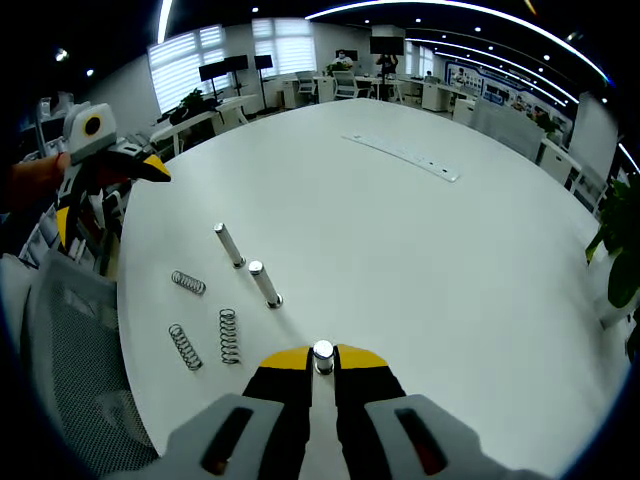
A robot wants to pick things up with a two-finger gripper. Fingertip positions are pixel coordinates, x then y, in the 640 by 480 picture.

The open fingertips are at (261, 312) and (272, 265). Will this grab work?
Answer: Yes

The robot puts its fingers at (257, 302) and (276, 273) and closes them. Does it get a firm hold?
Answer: Yes

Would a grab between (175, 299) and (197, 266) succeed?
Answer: Yes

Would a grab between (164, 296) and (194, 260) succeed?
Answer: Yes

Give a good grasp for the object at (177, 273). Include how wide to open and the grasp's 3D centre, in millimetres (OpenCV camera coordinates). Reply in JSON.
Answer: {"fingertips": [[181, 295], [195, 271]], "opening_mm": 37, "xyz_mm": [-164, 43, 215]}

